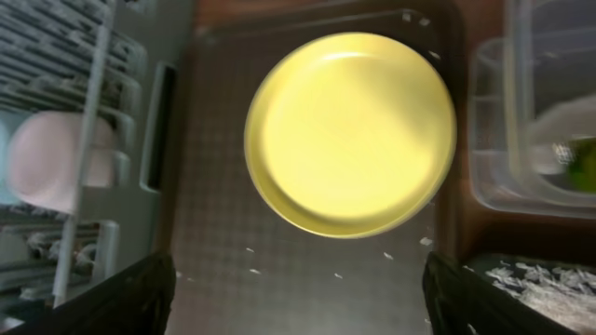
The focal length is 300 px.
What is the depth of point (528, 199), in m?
0.223
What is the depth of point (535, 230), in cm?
22.4
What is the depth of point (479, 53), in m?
0.250
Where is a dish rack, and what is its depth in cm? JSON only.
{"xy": [115, 60], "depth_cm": 30.1}
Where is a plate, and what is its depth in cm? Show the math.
Position in the image: (350, 130)
Endpoints: (303, 228), (397, 40)
Span in pixels = √((397 - 303)² + (228 - 40)²) = 210 px
Actual span ≈ 18.4 cm
Distance = focal length · actual span / span in pixels = 300 · 18.4 / 210 = 26.3 cm
